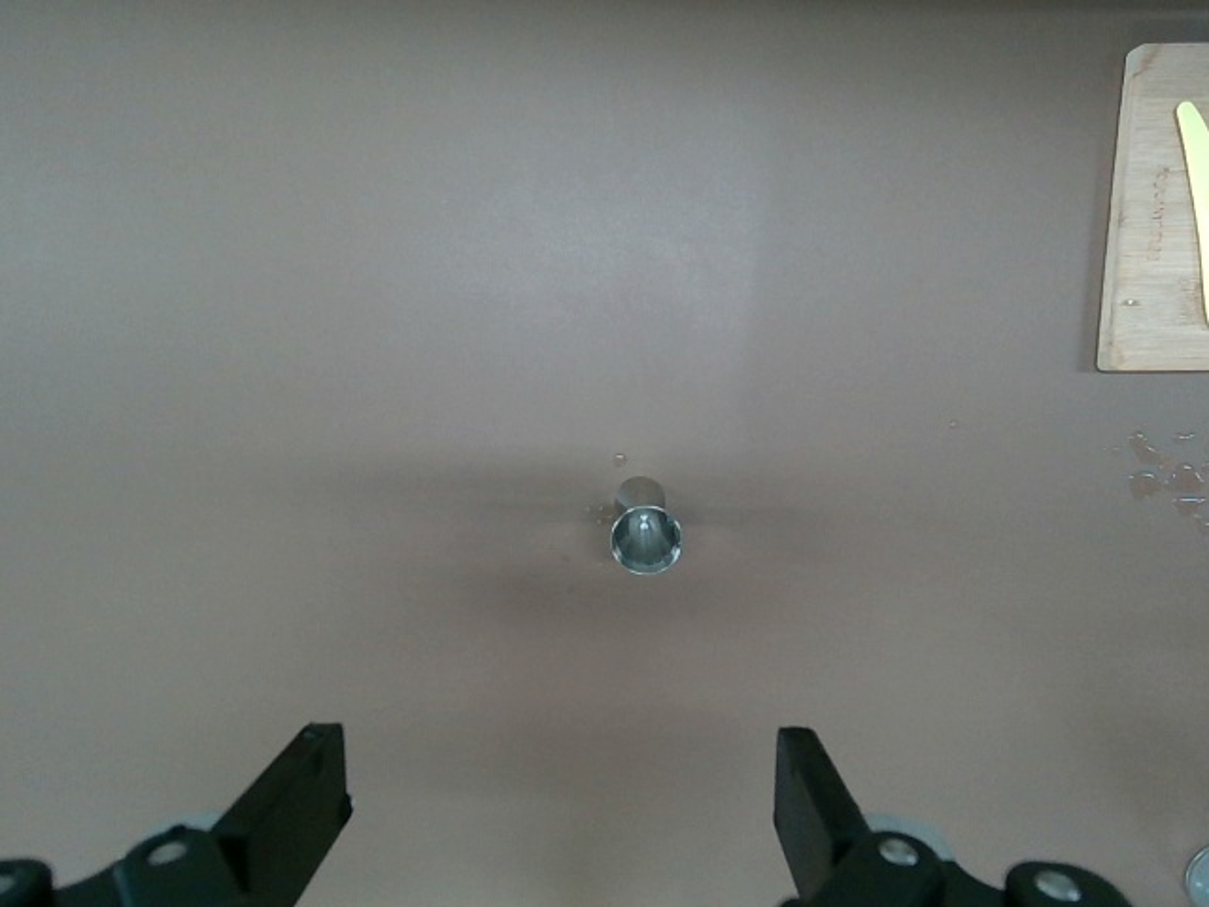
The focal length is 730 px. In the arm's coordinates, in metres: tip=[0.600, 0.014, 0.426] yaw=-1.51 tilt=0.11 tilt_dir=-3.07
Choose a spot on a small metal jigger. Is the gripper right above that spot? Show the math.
Small metal jigger: pixel (647, 537)
Spot straight below the gripper: (597, 435)
Error right in the picture: about 0.034 m
Error up in the picture: about -0.052 m
Picture right, in the arm's axes = (cos(yaw), sin(yaw)) = (cos(-1.51), sin(-1.51)) = (0.061, -0.998)
Picture up, in the arm's axes = (-sin(yaw), cos(yaw)) = (0.998, 0.061)
Move = error right * picture right + error up * picture up = 0.034 * (0.061, -0.998) + (-0.052) * (0.998, 0.061) = (-0.050, -0.037) m
Target = tip + move = (0.600, 0.014) + (-0.050, -0.037) = (0.550, -0.023) m
Length of the move = sqrt((-0.050)^2 + (-0.037)^2) = 0.062 m
Lined up (within 0.02 m)? 0.062 >= 0.02, so no
